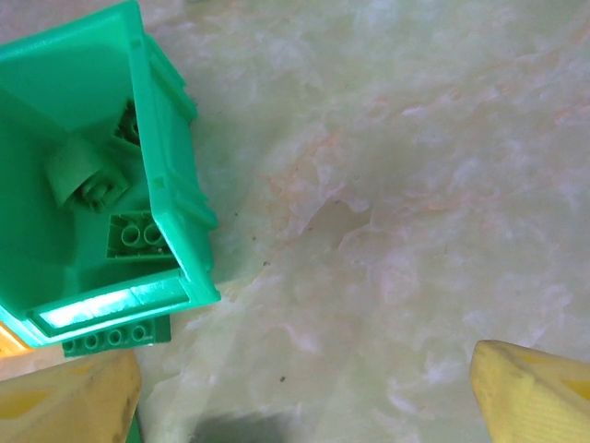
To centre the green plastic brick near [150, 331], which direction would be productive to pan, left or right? left
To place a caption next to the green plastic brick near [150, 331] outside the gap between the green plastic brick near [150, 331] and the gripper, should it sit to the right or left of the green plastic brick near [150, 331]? left
